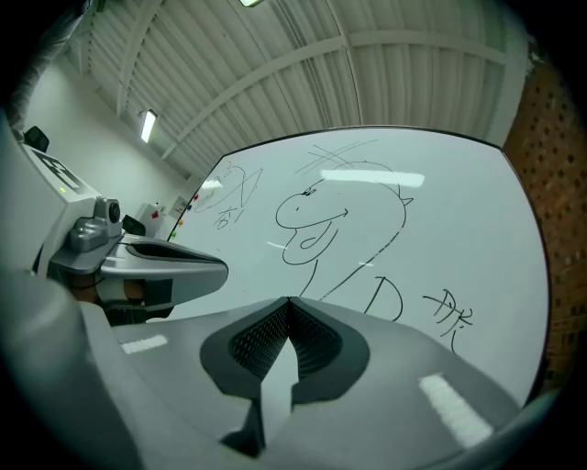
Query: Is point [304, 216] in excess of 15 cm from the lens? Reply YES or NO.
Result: YES
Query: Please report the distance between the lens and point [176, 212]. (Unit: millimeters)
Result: 2855 mm, roughly.
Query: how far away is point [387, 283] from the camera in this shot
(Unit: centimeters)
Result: 16.9 cm.
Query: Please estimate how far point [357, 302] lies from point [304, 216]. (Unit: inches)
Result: Estimated: 7.0 in.
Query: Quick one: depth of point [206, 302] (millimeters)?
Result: Point [206, 302] sits about 270 mm away.
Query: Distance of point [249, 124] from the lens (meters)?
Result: I'd say 1.580 m.
